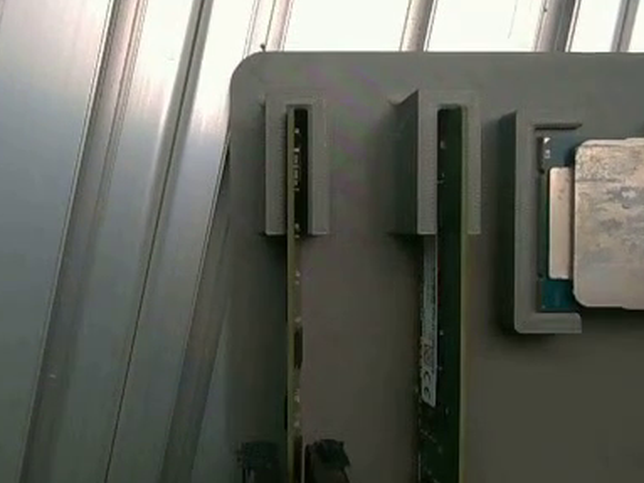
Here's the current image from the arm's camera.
the grey purpose-made holder at <364, 329> distance from lens: 18.4 centimetres.
estimated depth of the point at <227, 86>: 18.4 centimetres.
the grey purpose-made holder at <364, 329> to the point at <493, 431> straight line: 4.6 centimetres.
Euclidean the point at <227, 86>–the point at <211, 233>: 4.1 centimetres.
the point at <93, 337> distance from lens: 18.2 centimetres.
the point at <443, 32> depth value: 19.1 centimetres.
the point at <211, 233> distance to camera: 18.5 centimetres.
